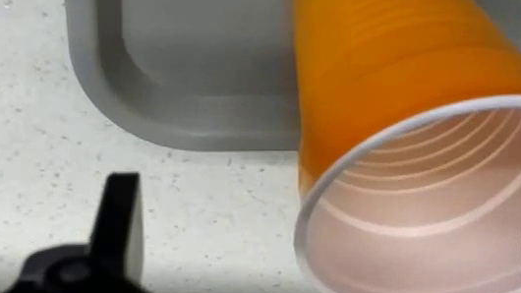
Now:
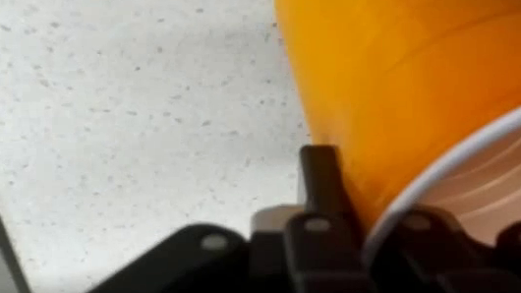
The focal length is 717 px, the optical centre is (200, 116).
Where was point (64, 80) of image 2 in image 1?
out of view
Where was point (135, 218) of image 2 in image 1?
out of view
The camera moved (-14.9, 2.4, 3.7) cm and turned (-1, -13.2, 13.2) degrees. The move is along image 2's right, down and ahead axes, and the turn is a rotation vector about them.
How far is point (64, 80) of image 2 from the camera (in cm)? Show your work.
In image 1: out of view, so can't triangulate
Depth by eye: about 28.9 cm
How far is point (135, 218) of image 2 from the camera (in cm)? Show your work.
In image 1: out of view, so can't triangulate
Depth by eye: about 34.7 cm
